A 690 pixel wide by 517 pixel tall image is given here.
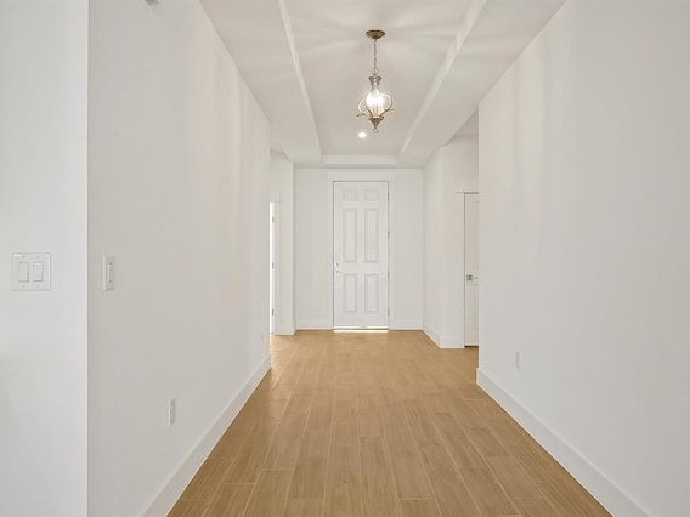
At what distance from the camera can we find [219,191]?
3585 mm

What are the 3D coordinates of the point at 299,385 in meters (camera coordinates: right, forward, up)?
(-0.41, 5.09, -1.13)

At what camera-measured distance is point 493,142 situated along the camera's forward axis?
459cm

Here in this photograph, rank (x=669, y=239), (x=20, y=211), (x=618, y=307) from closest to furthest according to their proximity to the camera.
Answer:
(x=20, y=211) → (x=669, y=239) → (x=618, y=307)

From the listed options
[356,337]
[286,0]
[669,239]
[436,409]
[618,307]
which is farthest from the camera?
[356,337]

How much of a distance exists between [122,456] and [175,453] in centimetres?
64

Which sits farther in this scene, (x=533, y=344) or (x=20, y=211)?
(x=533, y=344)

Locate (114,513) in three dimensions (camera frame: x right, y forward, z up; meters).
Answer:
(-0.80, 1.98, -0.88)

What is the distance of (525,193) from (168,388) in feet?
8.37

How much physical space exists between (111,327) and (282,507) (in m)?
1.20

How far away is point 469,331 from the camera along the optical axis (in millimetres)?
7361

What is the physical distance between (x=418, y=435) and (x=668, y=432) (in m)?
1.78

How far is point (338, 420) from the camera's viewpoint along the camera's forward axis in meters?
3.99

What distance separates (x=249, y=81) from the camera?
173 inches

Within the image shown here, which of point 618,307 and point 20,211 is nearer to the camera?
point 20,211

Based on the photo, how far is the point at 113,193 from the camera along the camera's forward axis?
1.99 metres

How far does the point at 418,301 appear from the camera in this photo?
8805mm

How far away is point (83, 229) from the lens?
5.86ft

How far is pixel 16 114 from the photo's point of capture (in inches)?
71.2

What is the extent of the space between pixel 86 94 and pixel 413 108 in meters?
4.39

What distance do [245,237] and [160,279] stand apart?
2058mm

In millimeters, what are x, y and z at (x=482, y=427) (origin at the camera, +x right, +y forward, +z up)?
(928, 3836, -1140)

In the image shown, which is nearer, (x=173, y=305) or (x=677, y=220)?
(x=677, y=220)
